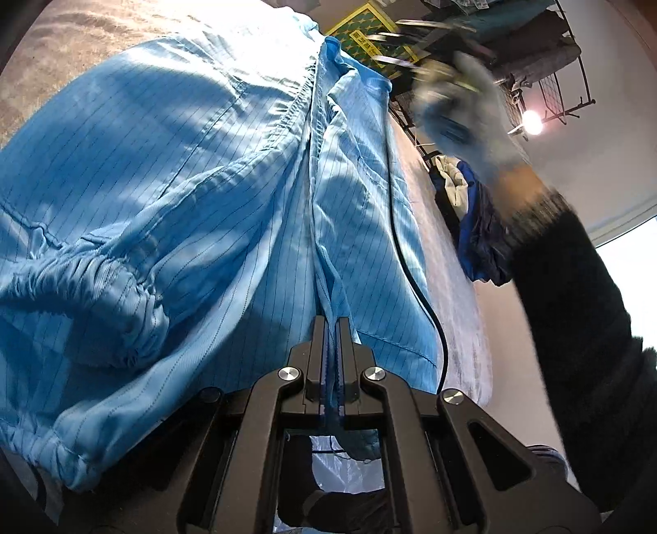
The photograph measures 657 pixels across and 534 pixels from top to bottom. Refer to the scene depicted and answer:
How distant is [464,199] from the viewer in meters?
0.510

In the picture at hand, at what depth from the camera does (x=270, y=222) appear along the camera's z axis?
0.116 meters

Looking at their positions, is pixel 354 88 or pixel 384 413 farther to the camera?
pixel 354 88

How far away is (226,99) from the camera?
12.7 centimetres

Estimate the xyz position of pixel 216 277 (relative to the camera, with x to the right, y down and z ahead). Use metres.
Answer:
(-0.040, 0.006, 0.083)

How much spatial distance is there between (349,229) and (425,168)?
22.80 inches

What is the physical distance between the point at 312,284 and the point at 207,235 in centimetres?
6.7

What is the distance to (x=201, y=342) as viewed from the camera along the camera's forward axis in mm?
70

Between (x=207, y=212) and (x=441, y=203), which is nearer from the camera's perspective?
(x=207, y=212)

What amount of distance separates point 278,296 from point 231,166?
0.202 feet

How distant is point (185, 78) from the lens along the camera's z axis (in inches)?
3.92

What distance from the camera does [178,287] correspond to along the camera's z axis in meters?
0.068

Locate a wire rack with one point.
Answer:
[546, 82]

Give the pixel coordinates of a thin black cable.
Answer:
(423,301)

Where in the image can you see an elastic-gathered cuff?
(82, 288)

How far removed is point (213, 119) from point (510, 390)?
139.5cm

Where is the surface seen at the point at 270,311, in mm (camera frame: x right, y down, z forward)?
(-26, 22, 108)

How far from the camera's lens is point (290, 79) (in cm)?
20.0

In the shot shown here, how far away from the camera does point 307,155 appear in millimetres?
170

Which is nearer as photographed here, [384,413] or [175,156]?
[384,413]
